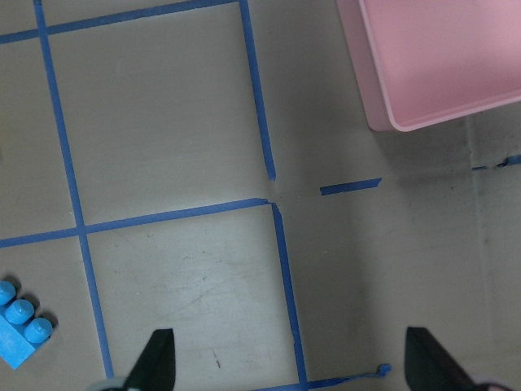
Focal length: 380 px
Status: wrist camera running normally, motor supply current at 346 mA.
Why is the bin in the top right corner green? The bin in the top right corner is actually pink, not green.
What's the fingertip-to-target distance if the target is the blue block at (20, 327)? 43.6 centimetres from the fingertips.
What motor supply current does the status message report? The status message reports a motor supply current of 346 mA.
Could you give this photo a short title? Taped grid on a grey surface
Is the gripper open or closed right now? Open
